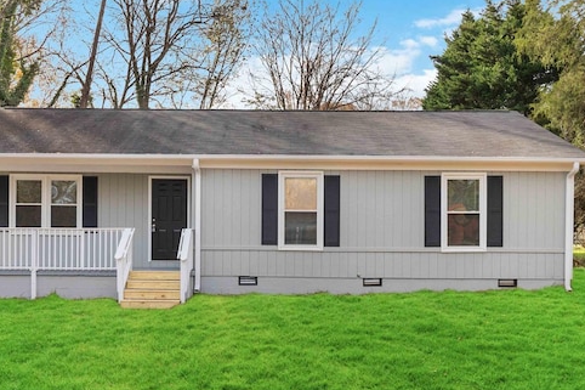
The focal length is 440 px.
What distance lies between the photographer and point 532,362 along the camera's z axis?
5.12 metres

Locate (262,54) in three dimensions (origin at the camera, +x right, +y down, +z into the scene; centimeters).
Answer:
(-150, -691, 2208)

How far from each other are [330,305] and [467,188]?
3646 millimetres

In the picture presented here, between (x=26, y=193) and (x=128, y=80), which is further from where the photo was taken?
(x=128, y=80)

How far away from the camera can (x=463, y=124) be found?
420 inches

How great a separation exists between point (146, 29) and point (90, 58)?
9.30ft

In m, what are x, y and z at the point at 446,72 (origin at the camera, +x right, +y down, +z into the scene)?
(8.28, -6.62, 24.83)

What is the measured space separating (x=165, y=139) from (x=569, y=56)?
1462 centimetres

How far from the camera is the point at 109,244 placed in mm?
8244

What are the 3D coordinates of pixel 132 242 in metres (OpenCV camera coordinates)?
(-3.29, 0.98, 8.91)

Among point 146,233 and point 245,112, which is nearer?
point 146,233

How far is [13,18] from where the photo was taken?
17.0m

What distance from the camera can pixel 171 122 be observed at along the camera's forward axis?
10433mm

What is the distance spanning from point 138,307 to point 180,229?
221 cm

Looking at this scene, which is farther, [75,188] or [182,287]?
[75,188]

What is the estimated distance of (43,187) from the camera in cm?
882

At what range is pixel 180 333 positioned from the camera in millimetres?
5952

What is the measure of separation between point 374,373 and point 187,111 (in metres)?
8.54

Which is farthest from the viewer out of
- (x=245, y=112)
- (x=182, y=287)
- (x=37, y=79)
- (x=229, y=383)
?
(x=37, y=79)

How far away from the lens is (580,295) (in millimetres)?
8335

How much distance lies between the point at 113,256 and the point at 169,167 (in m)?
2.05

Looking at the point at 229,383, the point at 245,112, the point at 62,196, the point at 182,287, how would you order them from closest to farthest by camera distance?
the point at 229,383 < the point at 182,287 < the point at 62,196 < the point at 245,112

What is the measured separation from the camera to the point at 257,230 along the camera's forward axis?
8.48m
